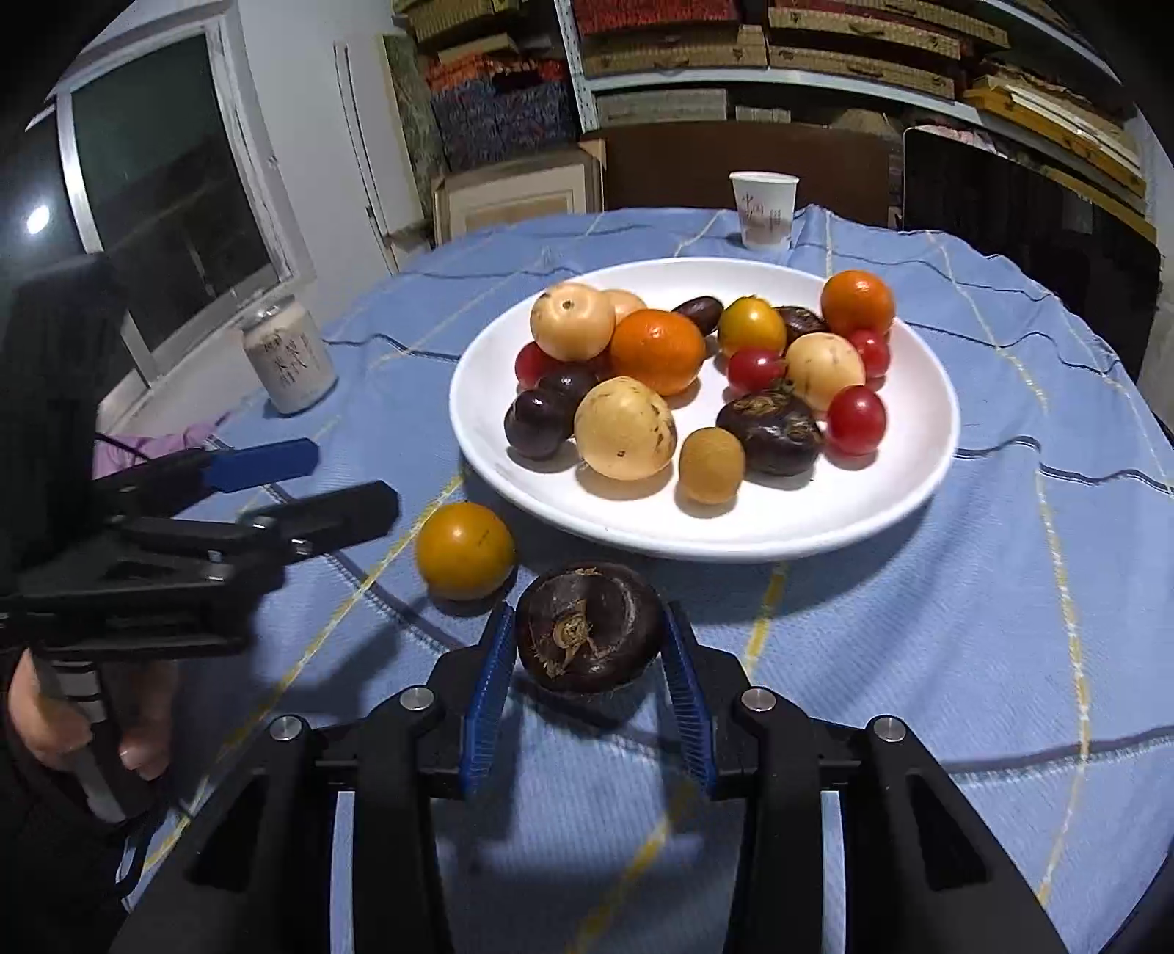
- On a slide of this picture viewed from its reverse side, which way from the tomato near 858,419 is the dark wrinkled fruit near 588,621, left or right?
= right
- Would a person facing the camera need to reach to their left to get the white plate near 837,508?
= yes
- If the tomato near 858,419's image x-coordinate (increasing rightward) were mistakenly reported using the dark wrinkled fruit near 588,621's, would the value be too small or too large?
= too small
